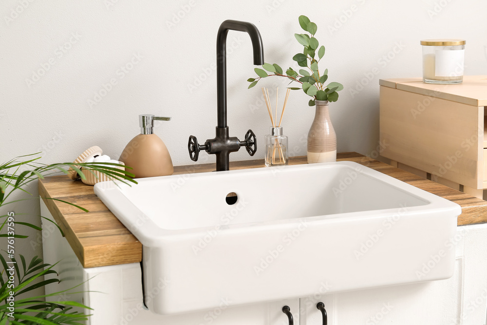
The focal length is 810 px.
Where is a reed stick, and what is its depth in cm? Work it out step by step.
Location: (284, 106)
Edges: (279, 126), (289, 88)
Size in the image = √((289 - 279)² + (126 - 88)²) = 39 px
Real size ≈ 9.9 cm
Distance from the camera = focal length × real size / size in the image = 810 × 9.9 / 39 = 205.6 cm
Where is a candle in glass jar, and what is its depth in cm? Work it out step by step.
Location: (443, 61)
Edges: (439, 83), (446, 39)
Size in the image = √((446 - 439)² + (83 - 39)²) = 45 px
Real size ≈ 10.9 cm
Distance from the camera = focal length × real size / size in the image = 810 × 10.9 / 45 = 196.2 cm
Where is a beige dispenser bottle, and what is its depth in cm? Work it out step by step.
Location: (147, 151)
Edges: (146, 114), (148, 177)
Size in the image = √((148 - 146)² + (177 - 114)²) = 63 px
Real size ≈ 14.7 cm
Distance from the camera = focal length × real size / size in the image = 810 × 14.7 / 63 = 189.0 cm
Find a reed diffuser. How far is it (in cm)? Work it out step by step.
Location: (275, 133)
Edges: (276, 164), (277, 88)
Size in the image = √((277 - 276)² + (164 - 88)²) = 76 px
Real size ≈ 18.8 cm
Distance from the camera = focal length × real size / size in the image = 810 × 18.8 / 76 = 200.4 cm
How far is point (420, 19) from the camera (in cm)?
220.8
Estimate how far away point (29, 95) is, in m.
1.920
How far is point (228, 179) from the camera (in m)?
1.884
